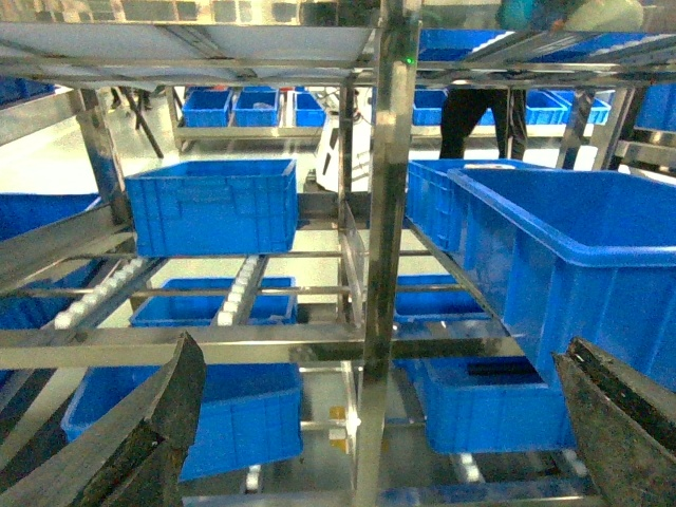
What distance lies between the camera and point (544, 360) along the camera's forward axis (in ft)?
1.558

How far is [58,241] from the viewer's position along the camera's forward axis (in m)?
0.960

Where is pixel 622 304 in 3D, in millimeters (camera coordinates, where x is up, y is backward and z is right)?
(-40, -409, 265)

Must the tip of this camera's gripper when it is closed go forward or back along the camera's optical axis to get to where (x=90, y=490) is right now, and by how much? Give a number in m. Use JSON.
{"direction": "back", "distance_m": 0.035}

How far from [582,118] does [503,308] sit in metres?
0.845

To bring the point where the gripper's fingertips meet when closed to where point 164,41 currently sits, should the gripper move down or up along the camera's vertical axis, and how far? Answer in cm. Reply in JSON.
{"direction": "up", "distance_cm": 28.2}

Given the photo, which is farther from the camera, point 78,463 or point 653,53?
point 653,53

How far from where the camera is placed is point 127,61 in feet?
2.042

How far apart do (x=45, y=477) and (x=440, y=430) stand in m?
0.910

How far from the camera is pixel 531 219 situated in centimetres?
48.8

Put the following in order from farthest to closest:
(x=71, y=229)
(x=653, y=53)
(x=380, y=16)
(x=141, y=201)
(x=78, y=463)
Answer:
(x=71, y=229), (x=141, y=201), (x=653, y=53), (x=380, y=16), (x=78, y=463)

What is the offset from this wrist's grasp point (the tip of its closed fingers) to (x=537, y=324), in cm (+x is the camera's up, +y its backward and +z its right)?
(-4.7, -38.1, 20.6)

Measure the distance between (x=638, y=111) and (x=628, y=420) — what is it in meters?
1.313

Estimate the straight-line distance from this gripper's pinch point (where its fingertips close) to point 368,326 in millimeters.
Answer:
469

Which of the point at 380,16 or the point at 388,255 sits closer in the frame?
the point at 380,16

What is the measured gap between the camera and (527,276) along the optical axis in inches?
19.91

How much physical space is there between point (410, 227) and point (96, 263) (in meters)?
0.807

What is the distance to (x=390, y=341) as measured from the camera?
0.577 meters

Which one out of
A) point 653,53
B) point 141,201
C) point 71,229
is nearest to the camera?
point 653,53

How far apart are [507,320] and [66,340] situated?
59.6cm

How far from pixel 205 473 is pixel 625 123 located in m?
1.302

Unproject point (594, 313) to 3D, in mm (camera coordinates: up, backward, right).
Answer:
(-48, -414, 240)

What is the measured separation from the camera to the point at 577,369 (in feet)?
0.299

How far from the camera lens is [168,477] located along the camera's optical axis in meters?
0.085

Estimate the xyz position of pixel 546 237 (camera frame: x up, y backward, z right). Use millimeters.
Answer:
(27, -438, 205)

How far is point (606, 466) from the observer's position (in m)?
0.084

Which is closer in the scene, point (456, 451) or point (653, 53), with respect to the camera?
point (653, 53)
